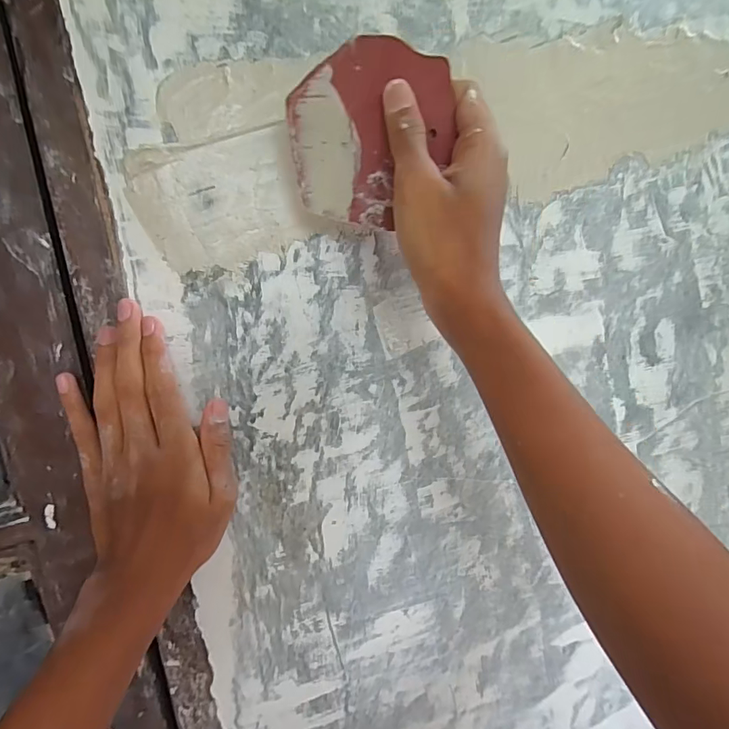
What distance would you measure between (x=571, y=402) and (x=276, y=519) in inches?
8.63

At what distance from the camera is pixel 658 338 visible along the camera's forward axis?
1.343 ft

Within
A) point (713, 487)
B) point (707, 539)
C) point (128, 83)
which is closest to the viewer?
point (707, 539)

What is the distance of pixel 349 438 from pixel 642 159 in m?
0.345

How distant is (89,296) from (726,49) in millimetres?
558

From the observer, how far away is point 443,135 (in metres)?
0.250

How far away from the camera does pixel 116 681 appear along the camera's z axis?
23.9cm

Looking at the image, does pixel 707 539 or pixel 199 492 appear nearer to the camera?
pixel 707 539

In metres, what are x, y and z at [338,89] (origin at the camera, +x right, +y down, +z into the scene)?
(-0.015, -0.156, 0.249)

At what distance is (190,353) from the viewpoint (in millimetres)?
289

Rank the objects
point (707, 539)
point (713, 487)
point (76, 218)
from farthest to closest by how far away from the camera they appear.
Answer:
point (713, 487)
point (76, 218)
point (707, 539)

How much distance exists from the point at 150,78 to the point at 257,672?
0.411m

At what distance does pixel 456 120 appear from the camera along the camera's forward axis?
0.245 metres

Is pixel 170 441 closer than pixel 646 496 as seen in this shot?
No

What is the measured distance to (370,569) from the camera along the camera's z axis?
35.1 centimetres

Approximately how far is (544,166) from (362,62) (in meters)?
0.179

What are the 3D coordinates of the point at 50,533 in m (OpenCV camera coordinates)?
(-0.221, 0.119, 0.309)

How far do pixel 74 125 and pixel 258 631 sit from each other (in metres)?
0.369

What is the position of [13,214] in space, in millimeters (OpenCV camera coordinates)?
(-222, -95, 278)

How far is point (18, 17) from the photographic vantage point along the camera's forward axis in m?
0.261

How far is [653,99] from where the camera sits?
370mm

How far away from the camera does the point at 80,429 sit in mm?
281

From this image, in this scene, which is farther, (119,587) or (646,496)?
(119,587)
